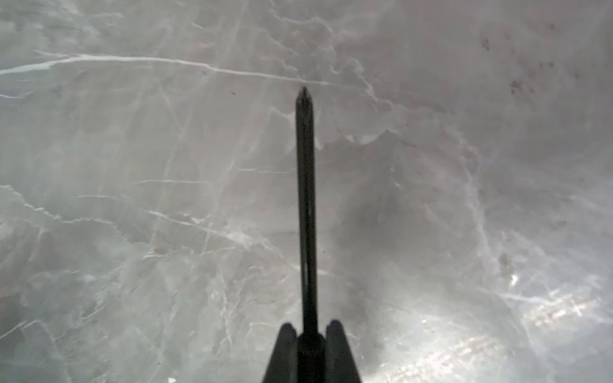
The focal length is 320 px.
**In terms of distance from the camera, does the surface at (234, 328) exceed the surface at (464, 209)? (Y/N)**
Y.

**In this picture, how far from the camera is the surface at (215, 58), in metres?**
0.184 m, roughly.

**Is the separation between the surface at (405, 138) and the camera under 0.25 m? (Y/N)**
Y.

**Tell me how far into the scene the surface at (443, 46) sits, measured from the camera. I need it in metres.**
The surface at (443, 46) sits about 0.148 m away.

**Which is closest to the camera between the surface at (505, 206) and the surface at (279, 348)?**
The nearer one is the surface at (279, 348).

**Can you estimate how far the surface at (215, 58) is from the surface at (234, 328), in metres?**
Close to 0.152 m.

